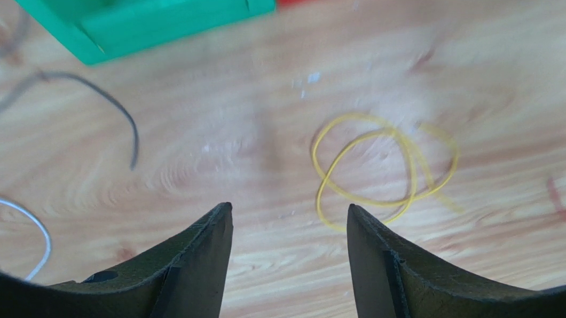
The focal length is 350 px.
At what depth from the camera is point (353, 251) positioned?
129mm

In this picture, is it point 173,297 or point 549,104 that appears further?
point 549,104

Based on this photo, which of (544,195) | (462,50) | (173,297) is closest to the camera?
(173,297)

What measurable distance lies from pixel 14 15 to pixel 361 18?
22.9 centimetres

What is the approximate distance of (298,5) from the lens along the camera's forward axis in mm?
231

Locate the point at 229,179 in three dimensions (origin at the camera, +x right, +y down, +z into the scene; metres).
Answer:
(-0.040, 0.015, 0.258)

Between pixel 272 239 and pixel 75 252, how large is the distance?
0.15 meters

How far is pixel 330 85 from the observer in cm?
24.2

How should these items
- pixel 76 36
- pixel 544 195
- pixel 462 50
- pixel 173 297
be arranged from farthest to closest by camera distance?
1. pixel 544 195
2. pixel 462 50
3. pixel 76 36
4. pixel 173 297

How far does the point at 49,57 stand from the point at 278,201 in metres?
0.19

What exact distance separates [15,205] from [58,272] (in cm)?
6.2

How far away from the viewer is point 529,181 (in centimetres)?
25.7

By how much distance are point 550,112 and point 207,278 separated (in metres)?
0.27

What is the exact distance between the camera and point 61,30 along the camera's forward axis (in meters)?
0.19

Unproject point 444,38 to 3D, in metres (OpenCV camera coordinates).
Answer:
(0.110, -0.082, 0.234)

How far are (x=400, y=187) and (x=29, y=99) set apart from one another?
0.27 metres

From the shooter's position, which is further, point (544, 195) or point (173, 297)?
point (544, 195)

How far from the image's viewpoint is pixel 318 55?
0.24 meters

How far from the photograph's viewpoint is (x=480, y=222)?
26.4cm

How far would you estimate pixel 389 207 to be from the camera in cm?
26.2

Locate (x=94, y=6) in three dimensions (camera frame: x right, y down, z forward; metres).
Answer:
(-0.112, -0.091, 0.209)

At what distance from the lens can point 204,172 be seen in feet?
0.84
